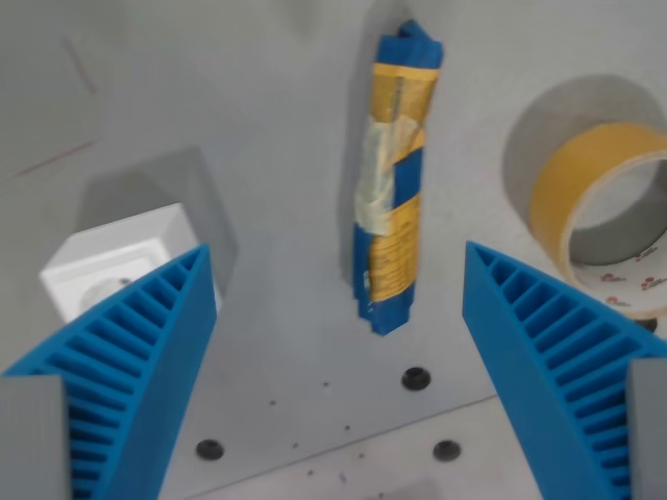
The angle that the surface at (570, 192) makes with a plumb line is 0°.
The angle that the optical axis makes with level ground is 66°.
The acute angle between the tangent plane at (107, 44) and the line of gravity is 90°.
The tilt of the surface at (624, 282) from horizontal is 89°.
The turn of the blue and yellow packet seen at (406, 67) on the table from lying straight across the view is 89°.
